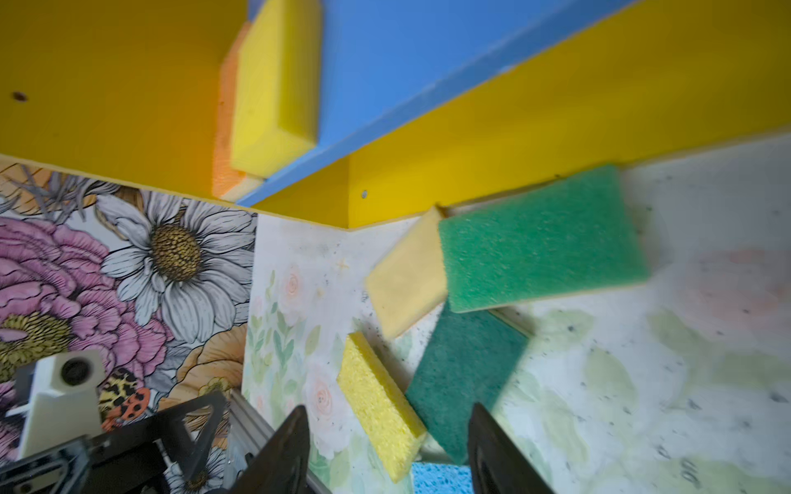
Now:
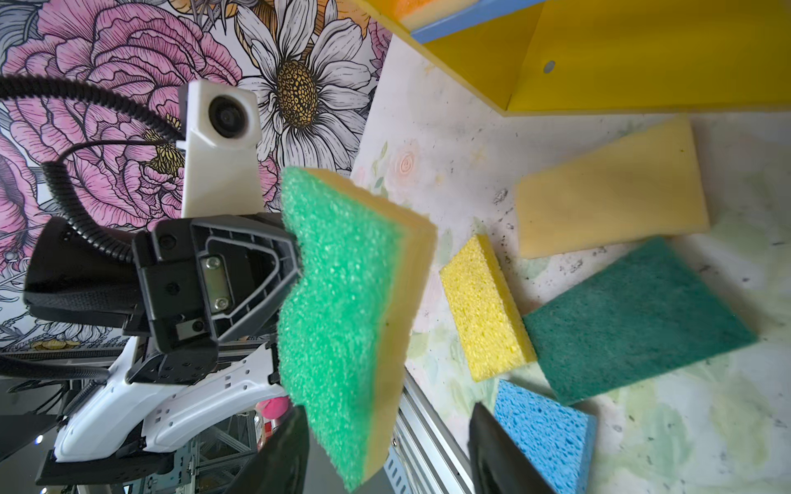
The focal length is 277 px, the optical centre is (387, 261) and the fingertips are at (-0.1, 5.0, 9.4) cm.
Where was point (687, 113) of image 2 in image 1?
[438, 204]
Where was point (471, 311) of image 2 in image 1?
[368, 408]
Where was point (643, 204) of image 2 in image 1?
[435, 270]
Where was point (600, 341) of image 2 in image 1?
[456, 388]
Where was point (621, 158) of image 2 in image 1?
[414, 243]
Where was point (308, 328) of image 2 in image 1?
out of view
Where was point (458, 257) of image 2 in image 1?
[344, 360]
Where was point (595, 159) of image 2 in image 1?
[402, 249]
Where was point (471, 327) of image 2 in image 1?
[373, 425]
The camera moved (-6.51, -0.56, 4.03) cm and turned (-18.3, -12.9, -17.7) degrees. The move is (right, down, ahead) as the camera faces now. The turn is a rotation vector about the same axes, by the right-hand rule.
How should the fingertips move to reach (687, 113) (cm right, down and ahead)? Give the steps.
Match in image 1: (438, 204)
Lens distortion: small
Corrected for the turn = (438, 204) rotated by (18.3, 12.9, 17.7) degrees = (551, 128)
Parallax in x = 551 - 687 = -136 px
Pixels from centre = 551 - 387 = 164 px
Depth = (focal length * move right - pixels from centre * move ahead) / parallax = (277 * (-6.51) - 164 * 4.03) / (-136) = (-1803.27 - 660.92) / (-136) = -2464.19 / (-136) = 18.1 cm
Right of the camera ~ 19.6 cm
Down from the camera ~ -9.1 cm
From the fingertips = (right, down, depth) - fingertips = (19.6, -9.1, 18.1) - (-0.1, 5.0, 9.4) = (19.7, -14.1, 8.7) cm
Between the fingers? no
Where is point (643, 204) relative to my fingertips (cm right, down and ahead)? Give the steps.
Match in image 1: (435, 270)
Lens distortion: small
Corrected for the turn = (435, 270) rotated by (18.3, 12.9, 17.7) degrees = (514, 204)
Parallax in x = 514 - 643 = -129 px
Pixels from centre = 514 - 387 = 127 px
Depth = (focal length * move right - pixels from centre * move ahead) / parallax = (277 * (-6.51) - 127 * 4.03) / (-129) = (-1803.27 - 511.81) / (-129) = -2315.08 / (-129) = 17.9 cm
Right of the camera ~ 16.5 cm
Down from the camera ~ -3.5 cm
From the fingertips = (right, down, depth) - fingertips = (16.5, -3.5, 17.9) - (-0.1, 5.0, 9.4) = (16.6, -8.5, 8.5) cm
Between the fingers? no
